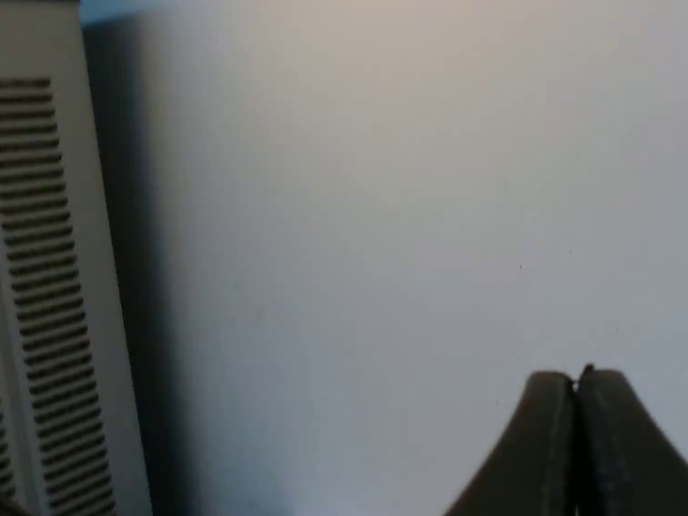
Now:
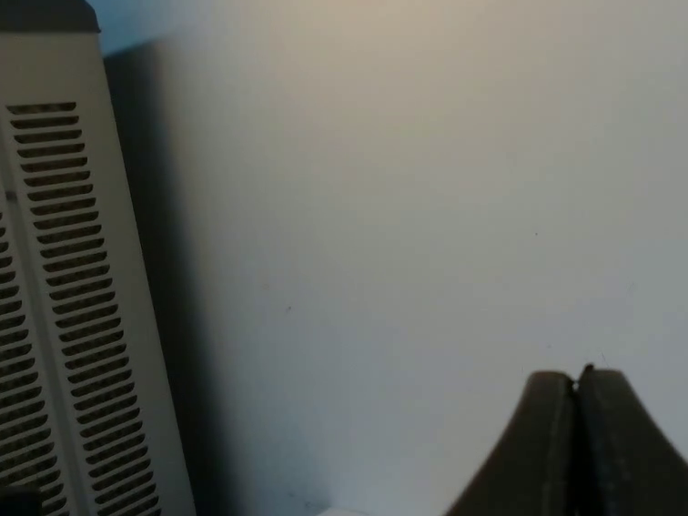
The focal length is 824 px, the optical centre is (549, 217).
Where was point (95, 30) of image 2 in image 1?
[74, 0]
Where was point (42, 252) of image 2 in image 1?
[5, 240]
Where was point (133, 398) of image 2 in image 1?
[93, 392]
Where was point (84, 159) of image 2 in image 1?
[56, 141]
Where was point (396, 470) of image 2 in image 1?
[363, 488]
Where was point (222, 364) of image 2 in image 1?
[189, 360]
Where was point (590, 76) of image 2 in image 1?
[598, 111]
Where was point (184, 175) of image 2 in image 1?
[161, 162]
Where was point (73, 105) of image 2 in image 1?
[47, 81]
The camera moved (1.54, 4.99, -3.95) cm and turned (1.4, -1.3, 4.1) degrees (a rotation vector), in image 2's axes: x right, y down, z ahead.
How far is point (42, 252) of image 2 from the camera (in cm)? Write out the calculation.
Match in image 1: (5, 240)
Lens distortion: small
Without the rotation = (5, 240) rotated by (-1.4, 1.3, -4.1) degrees = (34, 297)
Parallax in y = 297 - 252 = 45 px
Pixels from centre = 297 - 217 = 80 px
Depth = (focal length * move down - pixels from centre * move ahead) / parallax = (824 * 4.99 - 80 * (-3.95)) / 45 = (4111.76 - (-316)) / 45 = 4427.76 / 45 = 98.4 cm
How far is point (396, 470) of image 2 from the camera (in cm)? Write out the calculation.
Match in image 1: (363, 488)
Lens distortion: small
Without the rotation = (363, 488) rotated by (-1.4, 1.3, -4.1) degrees = (402, 521)
Parallax in y = 521 - 470 = 51 px
Pixels from centre = 521 - 217 = 304 px
Depth = (focal length * move down - pixels from centre * move ahead) / parallax = (824 * 4.99 - 304 * (-3.95)) / 51 = (4111.76 - (-1200.8)) / 51 = 5312.56 / 51 = 104.2 cm
